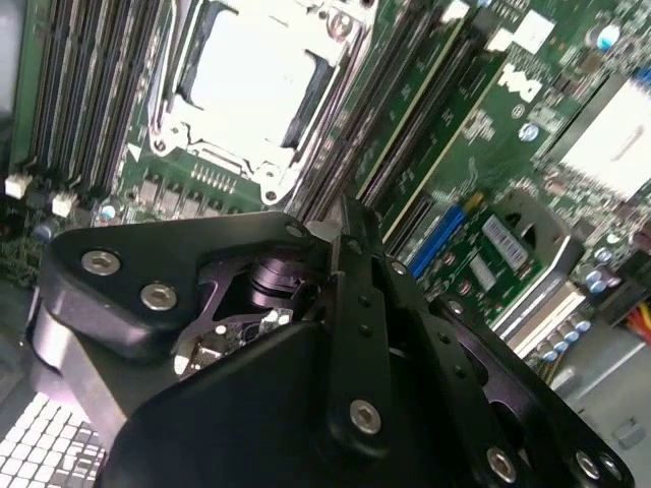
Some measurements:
Query: Tell me the distance from the viewpoint to the surface at (115, 410).
[A] 25.9 cm
[B] 52.6 cm
[C] 6.3 cm
[D] 12.8 cm
Result: C
Query: Along the viewing direction, how far away is the surface at (466, 75)?
[A] 24.0 cm
[B] 35.6 cm
[C] 11.0 cm
[D] 16.2 cm
Result: D
Query: Say the depth of the surface at (495, 147).
[A] 33.7 cm
[B] 18.9 cm
Result: B
Query: Using depth, how far is the surface at (289, 81) from the surface at (171, 261)?
[A] 11.1 cm
[B] 18.1 cm
[C] 6.8 cm
Result: A
Query: I'm trying to figure out if the surface at (167, 241) or the surface at (370, 153) is closer to the camera. Which?
[A] the surface at (370, 153)
[B] the surface at (167, 241)
Result: B
Query: Which has more distance from the camera: the surface at (171, 261) or the surface at (289, 81)?
[A] the surface at (289, 81)
[B] the surface at (171, 261)
Result: A
Query: What's the length of the vector from the surface at (495, 147) to the surface at (167, 241)?
[A] 65.0 cm
[B] 15.9 cm
[C] 131.4 cm
[D] 32.2 cm
Result: B
